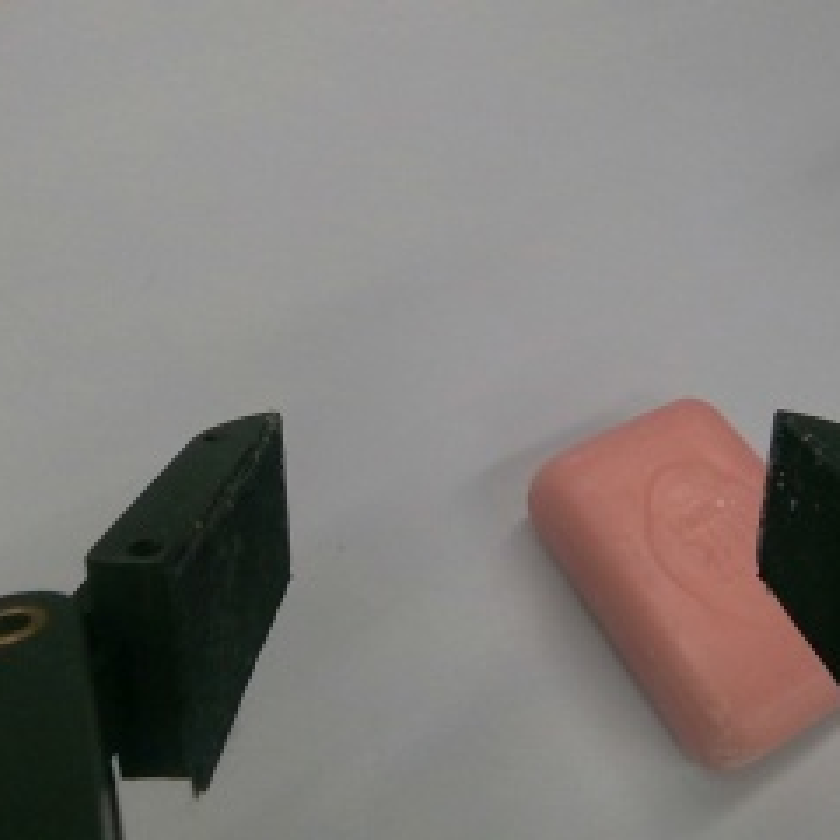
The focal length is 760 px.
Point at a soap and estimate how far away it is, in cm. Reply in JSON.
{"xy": [680, 579], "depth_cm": 16.3}
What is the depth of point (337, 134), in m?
0.29
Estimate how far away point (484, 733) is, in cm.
17.0
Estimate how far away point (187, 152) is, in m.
0.28
